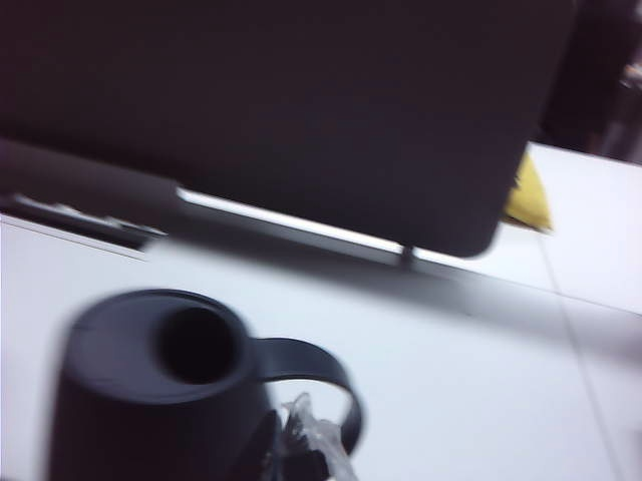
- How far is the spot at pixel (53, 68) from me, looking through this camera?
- approximately 60.7 cm
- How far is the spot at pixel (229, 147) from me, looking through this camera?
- approximately 60.1 cm
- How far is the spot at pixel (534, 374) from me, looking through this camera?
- approximately 47.4 cm
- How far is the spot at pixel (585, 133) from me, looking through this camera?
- approximately 262.2 cm
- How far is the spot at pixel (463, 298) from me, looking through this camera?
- approximately 57.3 cm
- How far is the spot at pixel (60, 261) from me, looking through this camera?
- approximately 53.0 cm
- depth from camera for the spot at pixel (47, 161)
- approximately 64.7 cm
